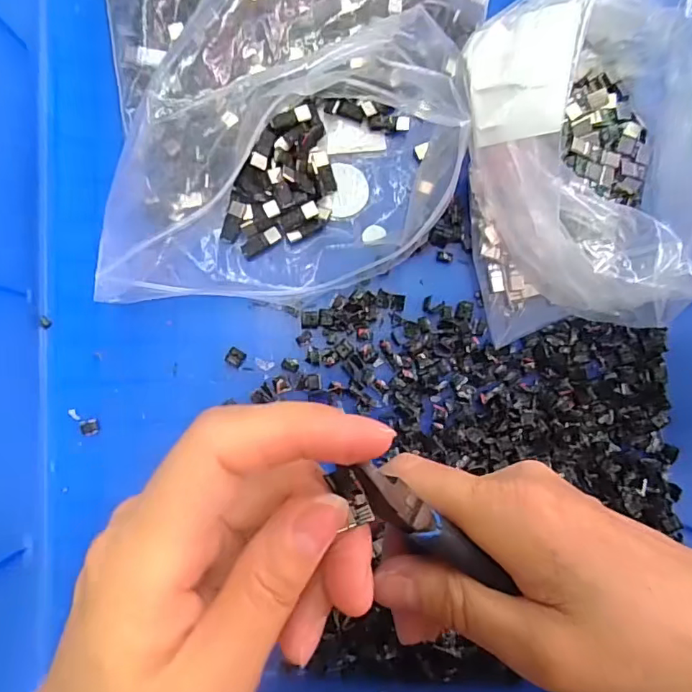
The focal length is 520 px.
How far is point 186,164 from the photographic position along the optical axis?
260 mm

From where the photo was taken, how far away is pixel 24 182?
0.262m

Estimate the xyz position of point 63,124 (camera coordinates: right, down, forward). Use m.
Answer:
(-0.144, -0.112, 0.272)

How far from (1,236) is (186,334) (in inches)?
3.62

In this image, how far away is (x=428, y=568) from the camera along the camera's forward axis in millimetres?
162

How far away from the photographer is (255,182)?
10.45 inches

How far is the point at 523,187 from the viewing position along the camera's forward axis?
22.6 cm

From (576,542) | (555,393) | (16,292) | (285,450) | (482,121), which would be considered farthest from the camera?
(555,393)

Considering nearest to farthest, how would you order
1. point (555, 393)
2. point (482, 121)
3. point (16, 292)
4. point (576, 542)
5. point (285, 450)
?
point (285, 450) → point (576, 542) → point (482, 121) → point (16, 292) → point (555, 393)

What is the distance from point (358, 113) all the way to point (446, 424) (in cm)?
17.1

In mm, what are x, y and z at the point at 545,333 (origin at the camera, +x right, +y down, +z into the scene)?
(108, -6, 281)

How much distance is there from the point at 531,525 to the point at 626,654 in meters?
0.040

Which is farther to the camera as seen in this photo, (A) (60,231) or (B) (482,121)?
(A) (60,231)

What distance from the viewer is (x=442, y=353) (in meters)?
0.277

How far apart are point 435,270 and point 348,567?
0.179 m

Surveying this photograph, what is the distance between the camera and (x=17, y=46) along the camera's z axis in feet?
0.836

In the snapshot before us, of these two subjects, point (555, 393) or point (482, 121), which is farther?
point (555, 393)

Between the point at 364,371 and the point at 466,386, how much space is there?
0.055 m

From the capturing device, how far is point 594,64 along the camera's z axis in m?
0.271

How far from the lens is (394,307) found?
0.280 metres

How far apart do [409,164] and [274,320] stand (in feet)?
0.358

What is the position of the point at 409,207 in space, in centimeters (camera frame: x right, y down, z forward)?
(3.3, -7.3, 27.8)

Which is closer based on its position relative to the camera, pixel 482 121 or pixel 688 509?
pixel 482 121
